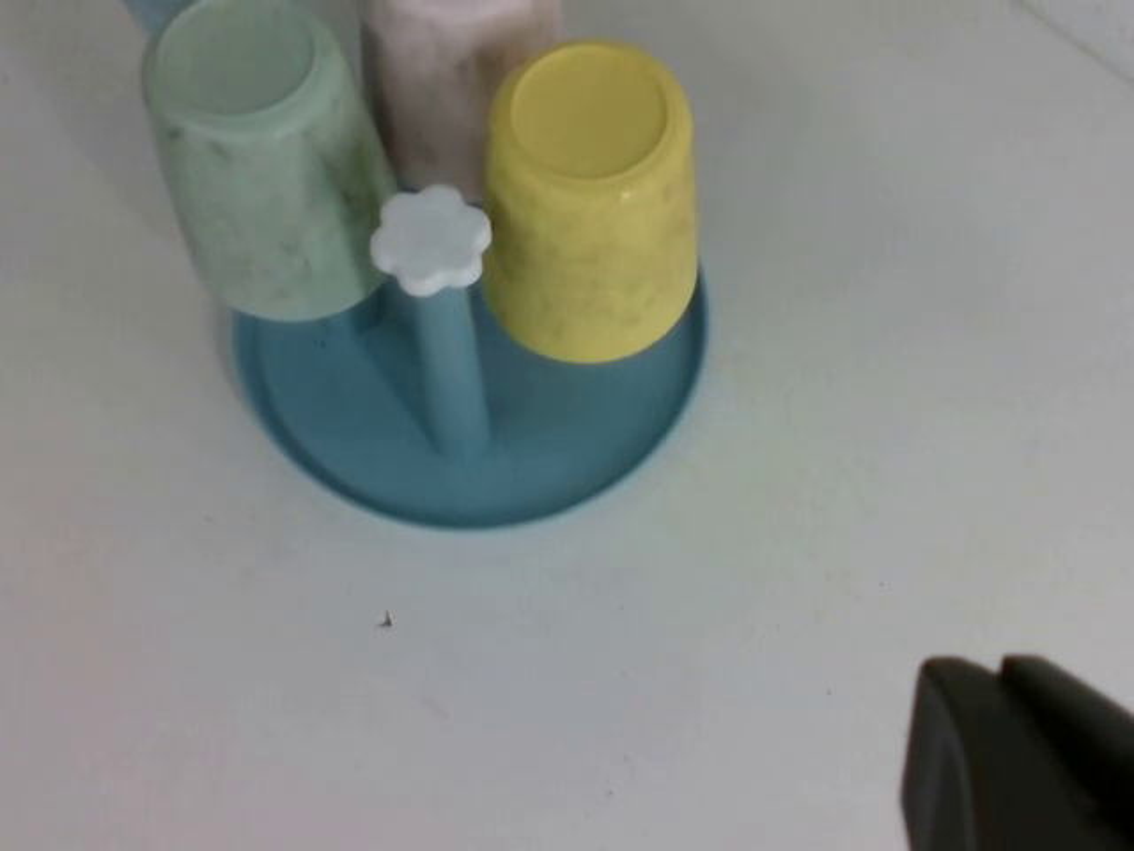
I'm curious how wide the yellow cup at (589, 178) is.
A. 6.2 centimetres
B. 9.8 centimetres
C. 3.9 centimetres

A. 6.2 centimetres

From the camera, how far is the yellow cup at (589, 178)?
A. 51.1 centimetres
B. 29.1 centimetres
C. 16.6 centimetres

B. 29.1 centimetres

